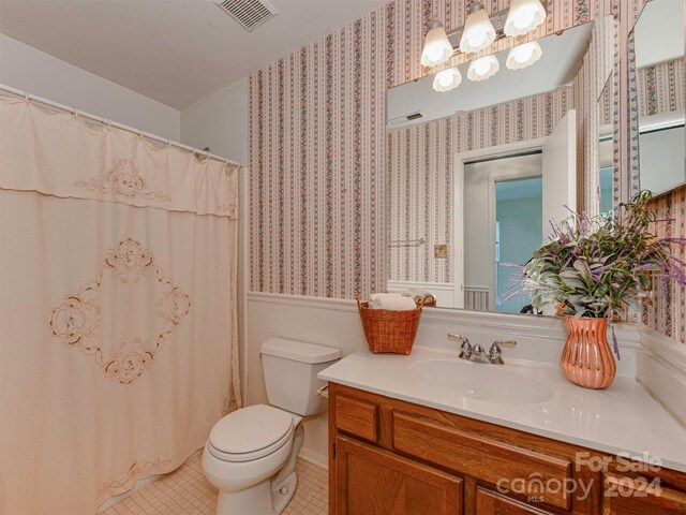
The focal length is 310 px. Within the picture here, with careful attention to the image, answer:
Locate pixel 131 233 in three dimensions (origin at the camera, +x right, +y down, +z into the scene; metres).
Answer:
(-1.09, -0.12, 1.58)

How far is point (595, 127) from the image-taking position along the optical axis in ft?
3.70

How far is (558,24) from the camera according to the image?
1.18 metres

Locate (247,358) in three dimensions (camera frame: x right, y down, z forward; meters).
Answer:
(-0.66, 0.70, 2.12)

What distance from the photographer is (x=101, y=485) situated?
1.46 m

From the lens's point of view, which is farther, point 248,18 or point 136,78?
point 136,78

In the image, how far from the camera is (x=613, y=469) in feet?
2.29

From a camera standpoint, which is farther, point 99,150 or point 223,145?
point 223,145

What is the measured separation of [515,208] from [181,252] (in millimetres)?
1740

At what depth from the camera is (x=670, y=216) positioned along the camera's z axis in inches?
34.4

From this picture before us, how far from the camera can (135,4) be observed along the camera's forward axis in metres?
1.49

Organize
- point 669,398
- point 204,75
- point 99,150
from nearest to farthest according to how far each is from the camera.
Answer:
point 669,398 → point 99,150 → point 204,75

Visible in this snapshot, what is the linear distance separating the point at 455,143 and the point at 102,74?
7.51ft

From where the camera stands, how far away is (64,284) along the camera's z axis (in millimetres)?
1358

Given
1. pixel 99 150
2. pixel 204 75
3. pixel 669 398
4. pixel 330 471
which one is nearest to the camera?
pixel 669 398

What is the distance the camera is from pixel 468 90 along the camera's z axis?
135 centimetres

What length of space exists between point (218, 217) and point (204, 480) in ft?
4.96

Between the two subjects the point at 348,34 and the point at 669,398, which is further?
the point at 348,34

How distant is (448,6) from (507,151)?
715mm

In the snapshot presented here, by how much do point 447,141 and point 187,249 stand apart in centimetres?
154

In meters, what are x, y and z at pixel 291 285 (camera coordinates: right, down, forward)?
(-0.32, 0.17, 1.89)

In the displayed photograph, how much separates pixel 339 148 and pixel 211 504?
1930mm

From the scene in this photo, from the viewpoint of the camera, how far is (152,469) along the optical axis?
1.64m
